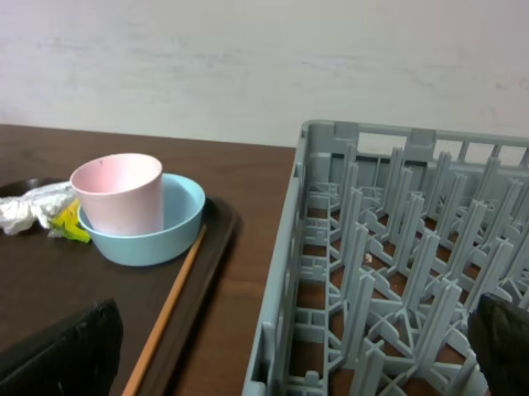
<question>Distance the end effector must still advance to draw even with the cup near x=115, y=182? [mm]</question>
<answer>248 mm</answer>
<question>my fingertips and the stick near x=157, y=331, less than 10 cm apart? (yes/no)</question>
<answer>no</answer>
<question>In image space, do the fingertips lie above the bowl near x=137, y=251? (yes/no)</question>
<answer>no</answer>
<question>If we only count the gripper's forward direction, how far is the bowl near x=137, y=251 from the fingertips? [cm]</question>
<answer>20.1 cm</answer>
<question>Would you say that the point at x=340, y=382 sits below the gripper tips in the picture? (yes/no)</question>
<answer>yes</answer>
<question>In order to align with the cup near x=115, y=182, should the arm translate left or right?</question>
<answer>left</answer>
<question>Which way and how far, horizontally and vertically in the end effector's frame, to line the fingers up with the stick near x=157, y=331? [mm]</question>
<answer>left by 104 mm / down by 140 mm</answer>
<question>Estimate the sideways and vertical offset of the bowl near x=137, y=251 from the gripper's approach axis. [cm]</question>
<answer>left by 14.0 cm / down by 10.9 cm</answer>
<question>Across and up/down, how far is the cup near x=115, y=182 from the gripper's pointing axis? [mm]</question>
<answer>left by 172 mm / down by 60 mm</answer>
